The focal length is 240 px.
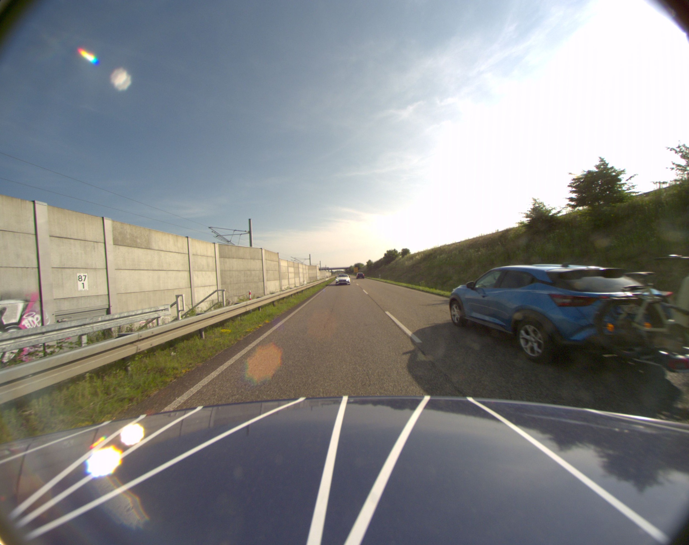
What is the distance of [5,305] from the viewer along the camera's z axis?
6.59 m

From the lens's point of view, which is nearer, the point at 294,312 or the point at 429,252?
the point at 294,312

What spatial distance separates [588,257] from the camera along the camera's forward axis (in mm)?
11248

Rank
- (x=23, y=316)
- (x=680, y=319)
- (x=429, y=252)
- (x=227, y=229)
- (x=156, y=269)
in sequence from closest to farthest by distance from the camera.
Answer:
(x=680, y=319)
(x=23, y=316)
(x=156, y=269)
(x=227, y=229)
(x=429, y=252)

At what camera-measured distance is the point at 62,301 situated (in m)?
7.92

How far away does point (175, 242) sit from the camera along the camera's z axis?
1337cm

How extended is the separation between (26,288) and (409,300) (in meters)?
14.6

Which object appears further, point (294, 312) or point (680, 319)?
point (294, 312)

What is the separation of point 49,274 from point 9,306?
50.6 inches

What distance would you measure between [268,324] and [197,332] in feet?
9.65

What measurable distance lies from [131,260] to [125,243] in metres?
0.77

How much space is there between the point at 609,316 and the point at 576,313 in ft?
1.14

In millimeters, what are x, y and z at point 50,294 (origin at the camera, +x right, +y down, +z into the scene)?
(-9306, 598, 7630)

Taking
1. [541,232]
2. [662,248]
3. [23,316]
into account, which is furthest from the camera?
[541,232]

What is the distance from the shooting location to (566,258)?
12.2 metres

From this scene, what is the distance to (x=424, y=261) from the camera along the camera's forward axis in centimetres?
3685

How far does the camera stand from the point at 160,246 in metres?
12.3

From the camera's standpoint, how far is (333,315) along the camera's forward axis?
9.74m

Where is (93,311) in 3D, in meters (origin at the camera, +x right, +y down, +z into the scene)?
(-9.24, 1.33, 8.86)

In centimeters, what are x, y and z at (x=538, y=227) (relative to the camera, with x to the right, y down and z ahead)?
(1277, -317, 1602)

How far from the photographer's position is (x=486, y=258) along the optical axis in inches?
771

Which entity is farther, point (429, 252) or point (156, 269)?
point (429, 252)

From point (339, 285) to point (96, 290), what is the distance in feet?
72.3
